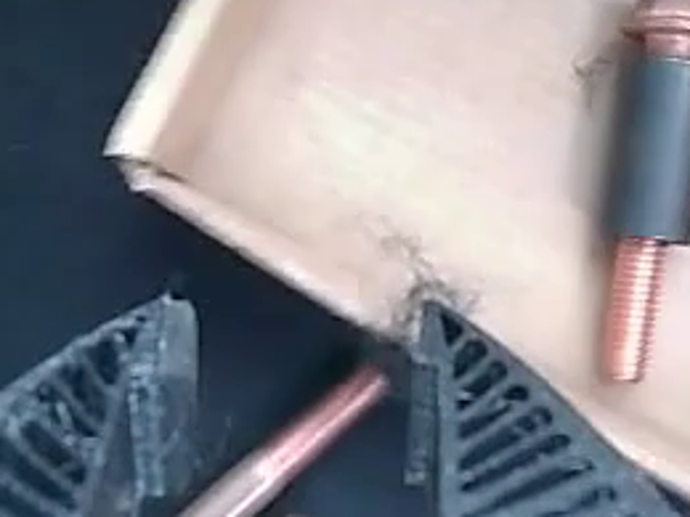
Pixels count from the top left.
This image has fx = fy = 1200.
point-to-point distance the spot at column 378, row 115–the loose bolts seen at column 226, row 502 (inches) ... 3
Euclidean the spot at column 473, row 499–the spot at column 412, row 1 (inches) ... 6
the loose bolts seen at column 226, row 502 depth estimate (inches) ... 10
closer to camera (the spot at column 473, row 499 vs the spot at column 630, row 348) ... spot at column 473, row 499
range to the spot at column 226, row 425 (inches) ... 10
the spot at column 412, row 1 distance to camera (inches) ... 10
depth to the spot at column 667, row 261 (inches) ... 10
